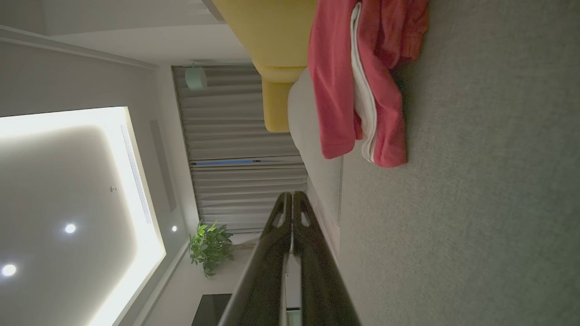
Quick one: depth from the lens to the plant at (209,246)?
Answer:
I'd say 336.3 cm.
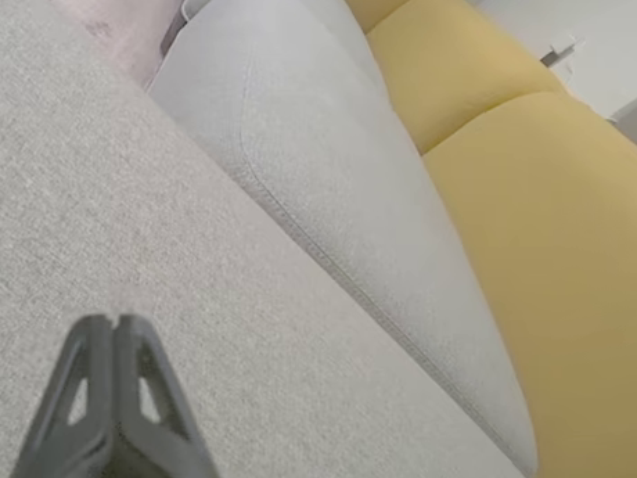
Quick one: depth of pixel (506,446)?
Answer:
I'd say 81.3 cm.
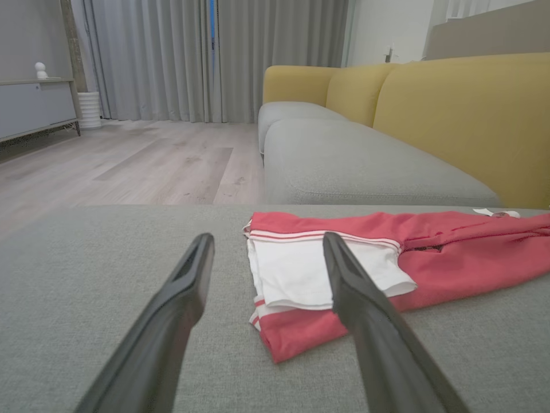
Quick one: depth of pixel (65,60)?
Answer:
I'd say 272.5 cm.
